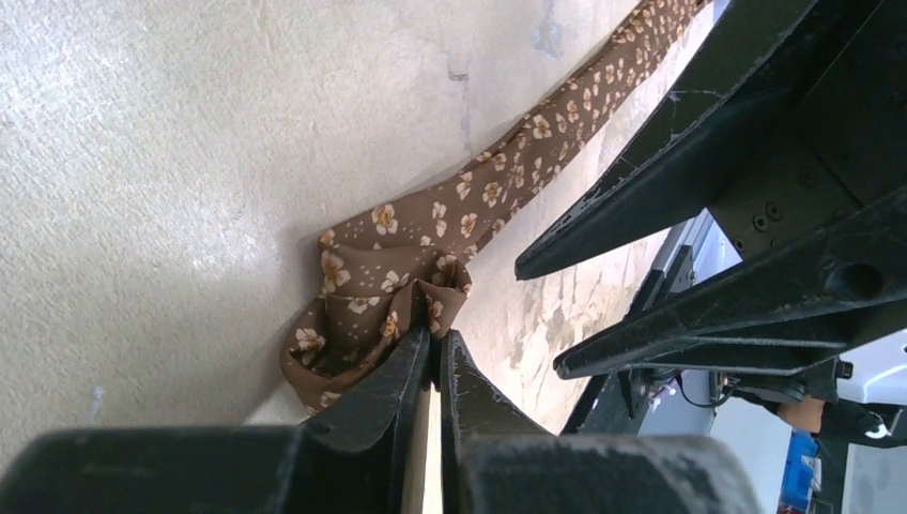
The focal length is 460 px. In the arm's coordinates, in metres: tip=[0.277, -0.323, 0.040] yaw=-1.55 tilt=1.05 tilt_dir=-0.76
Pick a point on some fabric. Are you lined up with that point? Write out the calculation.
Fabric: pixel (398, 252)
Spot straight below the gripper: (370, 315)
Error right in the picture ≈ -0.003 m
Error up in the picture ≈ 0.026 m
Picture right, in the arm's axes = (cos(yaw), sin(yaw)) = (cos(-1.55), sin(-1.55)) = (0.021, -1.000)
Picture up, in the arm's axes = (-sin(yaw), cos(yaw)) = (1.000, 0.021)
Move = error right · picture right + error up · picture up = -0.003 · (0.021, -1.000) + 0.026 · (1.000, 0.021) = (0.026, 0.004) m
New position = tip + move = (0.277, -0.323) + (0.026, 0.004) = (0.303, -0.319) m
Distance to move = √(0.026² + 0.004²) = 0.026 m
Lined up (within 0.02 m)? 0.026 ≥ 0.02, so no
